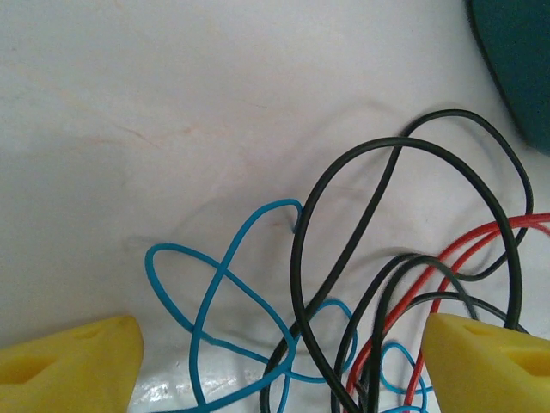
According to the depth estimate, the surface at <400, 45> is 14 cm from the camera.
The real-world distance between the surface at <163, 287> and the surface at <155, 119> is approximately 5 cm.
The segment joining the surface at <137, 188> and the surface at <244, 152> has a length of 3 cm.
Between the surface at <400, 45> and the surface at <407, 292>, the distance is 11 cm.
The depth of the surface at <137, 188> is 9 cm.
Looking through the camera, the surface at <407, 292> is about 15 cm away.
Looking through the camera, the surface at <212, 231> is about 10 cm away.
